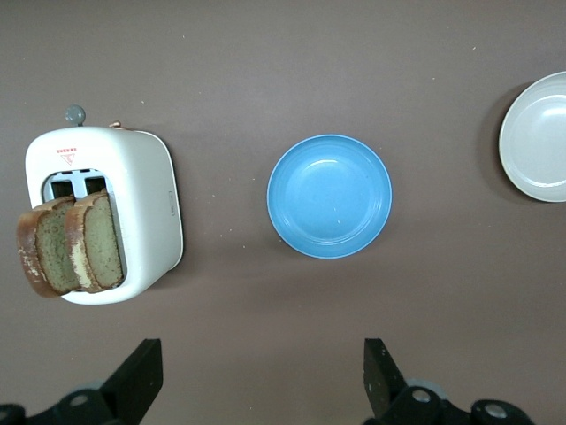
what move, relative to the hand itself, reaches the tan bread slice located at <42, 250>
245 millimetres to the left / 10 millimetres up / 191 millimetres forward.
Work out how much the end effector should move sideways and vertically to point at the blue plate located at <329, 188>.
81 millimetres to the right / 73 millimetres up.
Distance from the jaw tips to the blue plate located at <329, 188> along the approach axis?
About 404 millimetres.
